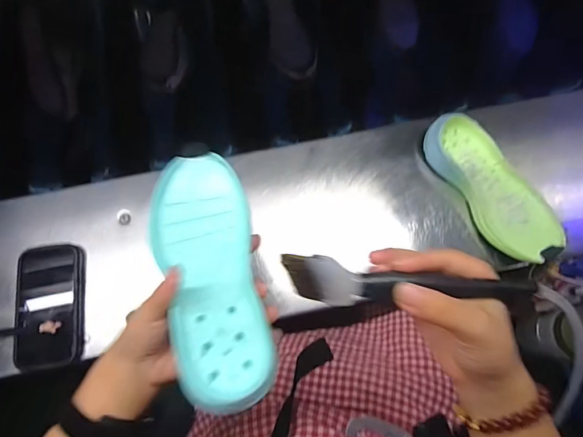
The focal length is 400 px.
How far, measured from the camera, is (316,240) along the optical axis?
1.788 feet

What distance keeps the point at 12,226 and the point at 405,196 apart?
0.549 metres

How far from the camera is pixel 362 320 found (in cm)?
61.9

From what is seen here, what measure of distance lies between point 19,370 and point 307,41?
2.018ft

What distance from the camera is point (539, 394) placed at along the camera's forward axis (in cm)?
27.7

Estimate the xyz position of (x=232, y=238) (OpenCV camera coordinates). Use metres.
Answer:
(-0.051, 0.017, 0.342)

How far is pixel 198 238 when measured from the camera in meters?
0.337

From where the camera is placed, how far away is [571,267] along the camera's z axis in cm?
49.8

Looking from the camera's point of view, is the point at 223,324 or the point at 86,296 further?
the point at 86,296

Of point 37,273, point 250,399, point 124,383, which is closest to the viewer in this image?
point 250,399

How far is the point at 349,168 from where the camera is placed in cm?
58.0

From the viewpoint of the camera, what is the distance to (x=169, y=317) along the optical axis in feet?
0.948

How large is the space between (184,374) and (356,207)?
0.348 metres

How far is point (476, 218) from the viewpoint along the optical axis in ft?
1.789

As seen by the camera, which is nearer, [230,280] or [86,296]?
[230,280]

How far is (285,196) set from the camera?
0.560m

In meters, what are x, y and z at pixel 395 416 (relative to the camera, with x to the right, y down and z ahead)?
(0.122, 0.231, 0.468)

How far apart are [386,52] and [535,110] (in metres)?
0.260

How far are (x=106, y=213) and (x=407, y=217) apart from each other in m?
0.418

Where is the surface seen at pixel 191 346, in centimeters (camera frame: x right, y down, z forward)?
(-7.3, 9.3, 29.2)

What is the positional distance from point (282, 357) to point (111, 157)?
15.82 inches

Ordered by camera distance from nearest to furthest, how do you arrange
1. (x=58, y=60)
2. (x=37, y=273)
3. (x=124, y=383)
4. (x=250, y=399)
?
(x=250, y=399)
(x=124, y=383)
(x=37, y=273)
(x=58, y=60)
